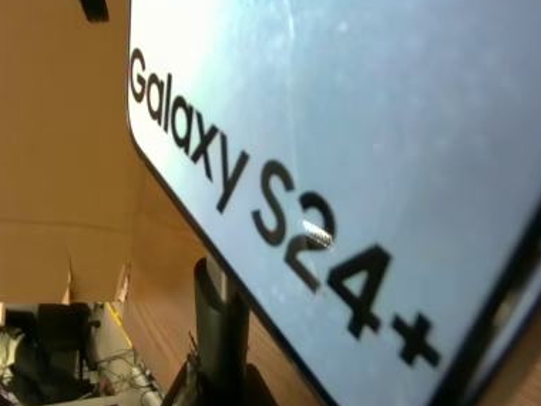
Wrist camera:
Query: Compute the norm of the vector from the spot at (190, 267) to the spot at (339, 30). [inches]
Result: 25.4 inches.
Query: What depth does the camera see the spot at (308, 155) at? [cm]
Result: 4.6 centimeters.
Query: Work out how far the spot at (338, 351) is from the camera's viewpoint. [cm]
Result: 4.5 centimeters.
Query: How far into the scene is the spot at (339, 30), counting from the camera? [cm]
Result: 4.0 centimeters.
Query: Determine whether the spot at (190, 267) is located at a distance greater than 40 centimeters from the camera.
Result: Yes.
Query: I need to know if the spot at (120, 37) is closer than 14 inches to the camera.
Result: No.
